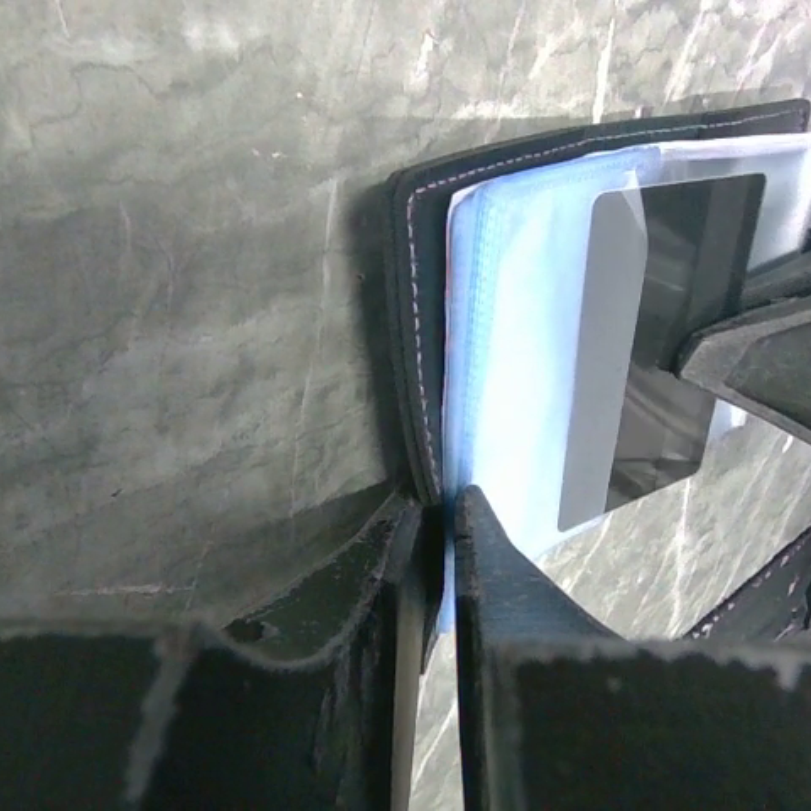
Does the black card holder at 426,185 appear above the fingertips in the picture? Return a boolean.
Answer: true
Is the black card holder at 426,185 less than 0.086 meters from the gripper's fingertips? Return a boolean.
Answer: true
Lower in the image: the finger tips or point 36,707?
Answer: point 36,707
